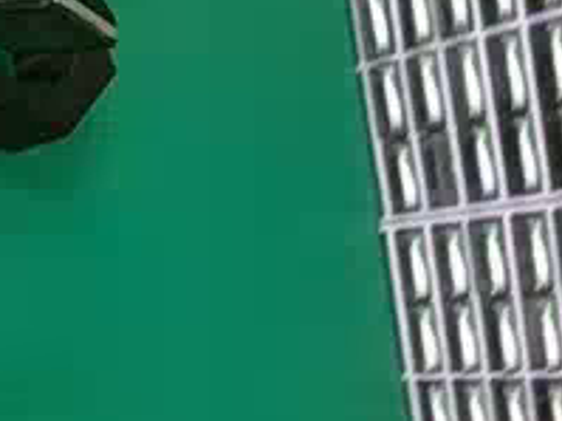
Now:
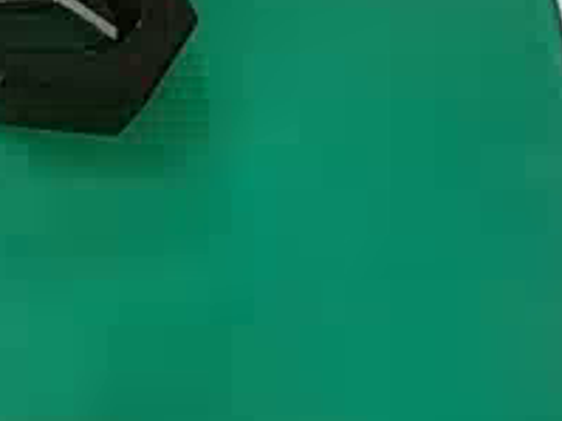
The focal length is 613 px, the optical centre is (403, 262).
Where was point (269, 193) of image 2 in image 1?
[134, 222]
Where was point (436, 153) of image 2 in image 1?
[268, 208]
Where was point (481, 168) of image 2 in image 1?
[301, 224]
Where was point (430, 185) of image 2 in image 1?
[262, 233]
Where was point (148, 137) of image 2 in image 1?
[37, 157]
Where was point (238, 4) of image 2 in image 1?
[124, 55]
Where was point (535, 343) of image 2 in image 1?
[331, 375]
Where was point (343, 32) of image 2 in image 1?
[205, 95]
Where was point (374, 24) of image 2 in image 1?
[229, 92]
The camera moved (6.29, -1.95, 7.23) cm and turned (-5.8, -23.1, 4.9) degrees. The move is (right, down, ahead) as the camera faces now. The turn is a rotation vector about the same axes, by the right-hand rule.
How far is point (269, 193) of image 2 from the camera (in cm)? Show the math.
Same point in image 1: (134, 222)
Lens distortion: small
Without the rotation = (134, 222) rotated by (5.8, 23.1, -4.9) degrees = (391, 176)
Parallax in x = 391 − 269 = 122 px
Pixels from centre = 391 − 403 = -12 px
Depth = (focal length × move right − pixels from centre × move ahead) / parallax = (613 × 6.29 − (-12) × 7.23) / 122 = (3855.77 − (-86.76)) / 122 = 3942.53 / 122 = 32.3 cm
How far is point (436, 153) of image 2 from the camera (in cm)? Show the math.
Same point in image 1: (268, 208)
Lens distortion: small
Without the rotation = (268, 208) rotated by (5.8, 23.1, -4.9) degrees = (511, 146)
Parallax in x = 511 − 436 = 75 px
Pixels from centre = 511 − 403 = 108 px
Depth = (focal length × move right − pixels from centre × move ahead) / parallax = (613 × 6.29 − 108 × 7.23) / 75 = (3855.77 − 780.84) / 75 = 3074.93 / 75 = 41.0 cm
